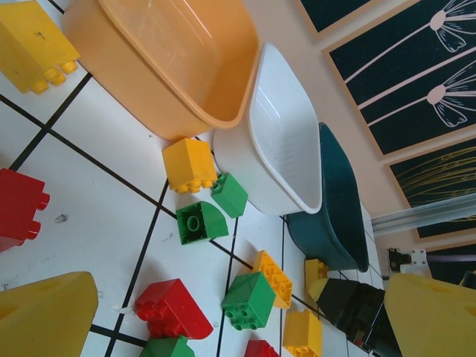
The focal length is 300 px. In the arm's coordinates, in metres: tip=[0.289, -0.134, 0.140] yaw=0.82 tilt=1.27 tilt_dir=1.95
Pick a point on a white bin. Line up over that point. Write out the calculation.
White bin: at (283, 141)
Spot straight below the gripper: (47, 321)
Offset right in the image ≈ 0.269 m
Offset up in the image ≈ 0.303 m
Image right, in the arm's axes = (cos(yaw), sin(yaw)) = (cos(0.82), sin(0.82)) = (0.682, 0.731)
Image up, in the arm's axes = (-sin(yaw), cos(yaw)) = (-0.731, 0.682)
Move = offset right × image right + offset up × image up = 0.269 × (0.682, 0.731) + 0.303 × (-0.731, 0.682) = (-0.038, 0.403) m
Goal = tip + move = (0.289, -0.134) + (-0.038, 0.403) = (0.251, 0.269) m
Length of the move = √((-0.038)² + 0.403²) = 0.405 m
Lined up to begin with (within 0.02 m)? 0.405 ≥ 0.02, so no
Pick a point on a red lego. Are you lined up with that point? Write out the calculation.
Red lego: at (166, 305)
Spot straight below the gripper: (47, 321)
Offset right in the image ≈ 0.056 m
Offset up in the image ≈ 0.014 m
Image right, in the arm's axes = (cos(yaw), sin(yaw)) = (cos(0.82), sin(0.82)) = (0.682, 0.731)
Image up, in the arm's axes = (-sin(yaw), cos(yaw)) = (-0.731, 0.682)
Move = offset right × image right + offset up × image up = 0.056 × (0.682, 0.731) + 0.014 × (-0.731, 0.682) = (0.028, 0.050) m
Goal = tip + move = (0.289, -0.134) + (0.028, 0.050) = (0.317, -0.084) m
Length of the move = √(0.028² + 0.050²) = 0.057 m
Lined up (within 0.02 m)? 0.057 ≥ 0.02, so no
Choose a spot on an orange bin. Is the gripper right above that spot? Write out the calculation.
Orange bin: at (177, 59)
Spot straight below the gripper: (47, 321)
Offset right in the image ≈ 0.043 m
Offset up in the image ≈ 0.275 m
Image right, in the arm's axes = (cos(yaw), sin(yaw)) = (cos(0.82), sin(0.82)) = (0.682, 0.731)
Image up, in the arm's axes = (-sin(yaw), cos(yaw)) = (-0.731, 0.682)
Move = offset right × image right + offset up × image up = 0.043 × (0.682, 0.731) + 0.275 × (-0.731, 0.682) = (-0.172, 0.219) m
Goal = tip + move = (0.289, -0.134) + (-0.172, 0.219) = (0.117, 0.085) m
Length of the move = √((-0.172)² + 0.219²) = 0.278 m
Lined up (within 0.02 m)? 0.278 ≥ 0.02, so no
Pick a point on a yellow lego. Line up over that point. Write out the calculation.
Yellow lego: at (37, 53)
Spot straight below the gripper: (47, 321)
Offset right in the image ≈ -0.068 m
Offset up in the image ≈ 0.133 m
Image right, in the arm's axes = (cos(yaw), sin(yaw)) = (cos(0.82), sin(0.82)) = (0.682, 0.731)
Image up, in the arm's axes = (-sin(yaw), cos(yaw)) = (-0.731, 0.682)
Move = offset right × image right + offset up × image up = -0.068 × (0.682, 0.731) + 0.133 × (-0.731, 0.682) = (-0.144, 0.041) m
Goal = tip + move = (0.289, -0.134) + (-0.144, 0.041) = (0.145, -0.093) m
Length of the move = √((-0.144)² + 0.041²) = 0.150 m
Lined up to begin with (within 0.02 m)? 0.150 ≥ 0.02, so no
